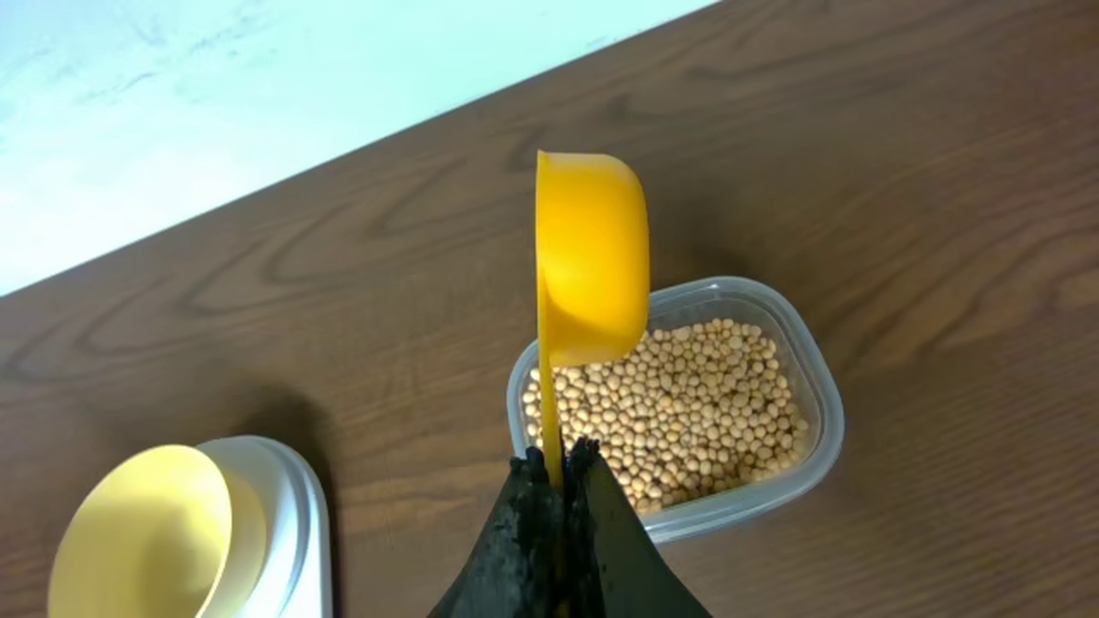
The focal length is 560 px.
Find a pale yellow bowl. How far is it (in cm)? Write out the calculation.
Position in the image: (162, 548)
Endpoints: (67, 531), (265, 531)
Size in the image = 265 - 67 = 198 px
Actual size ≈ 11.5 cm
Depth = focal length · actual size / size in the image = 560 · 11.5 / 198 = 32.5 cm
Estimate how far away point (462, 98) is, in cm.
51.9
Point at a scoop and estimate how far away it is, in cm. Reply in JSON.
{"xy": [589, 198], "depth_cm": 14.3}
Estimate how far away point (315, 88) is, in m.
0.47
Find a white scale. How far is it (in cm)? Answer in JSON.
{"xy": [292, 593], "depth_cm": 33.4}
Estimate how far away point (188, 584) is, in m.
0.34
